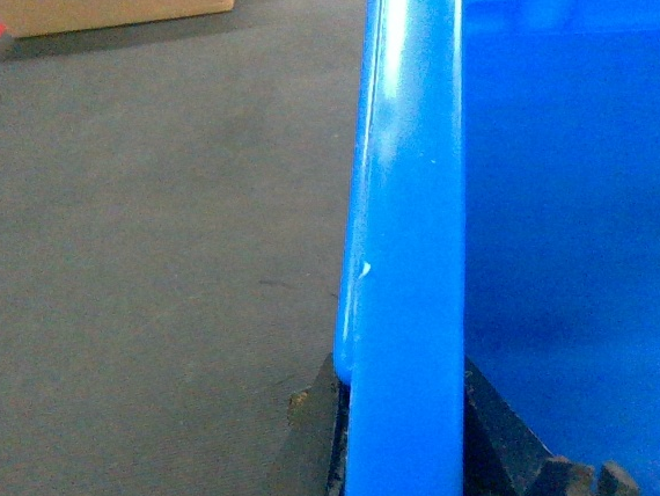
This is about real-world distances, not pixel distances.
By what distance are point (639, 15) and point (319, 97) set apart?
0.457 m

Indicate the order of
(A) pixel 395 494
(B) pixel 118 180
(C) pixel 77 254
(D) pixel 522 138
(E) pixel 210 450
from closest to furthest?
(A) pixel 395 494 → (D) pixel 522 138 → (E) pixel 210 450 → (C) pixel 77 254 → (B) pixel 118 180

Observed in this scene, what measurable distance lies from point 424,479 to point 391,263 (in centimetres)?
3.0

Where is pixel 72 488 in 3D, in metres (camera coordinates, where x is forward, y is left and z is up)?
(0.311, 0.169, -0.158)

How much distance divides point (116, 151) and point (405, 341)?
0.621 meters

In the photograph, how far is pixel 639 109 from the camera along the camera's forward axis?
234 mm

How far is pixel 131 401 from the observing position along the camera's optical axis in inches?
13.76

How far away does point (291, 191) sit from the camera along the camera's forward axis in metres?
0.508

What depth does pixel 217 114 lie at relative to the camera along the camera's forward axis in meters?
0.652

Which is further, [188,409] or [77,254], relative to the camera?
[77,254]

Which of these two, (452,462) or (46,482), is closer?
(452,462)

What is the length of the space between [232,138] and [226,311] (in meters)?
0.282

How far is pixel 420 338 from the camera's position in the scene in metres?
0.066

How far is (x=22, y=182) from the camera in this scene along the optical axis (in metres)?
0.606

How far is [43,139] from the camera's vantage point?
0.650m

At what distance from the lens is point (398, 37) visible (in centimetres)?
8.6

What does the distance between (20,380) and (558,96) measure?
42.9 cm

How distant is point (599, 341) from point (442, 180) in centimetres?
17.7

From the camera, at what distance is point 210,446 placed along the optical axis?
31.7cm

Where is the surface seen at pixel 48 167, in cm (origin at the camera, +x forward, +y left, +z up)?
(60.6, 35.2, 10.0)

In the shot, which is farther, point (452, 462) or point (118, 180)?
point (118, 180)

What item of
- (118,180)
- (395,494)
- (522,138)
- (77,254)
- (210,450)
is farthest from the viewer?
(118,180)

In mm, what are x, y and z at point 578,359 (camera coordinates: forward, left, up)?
(203, -111, -50)
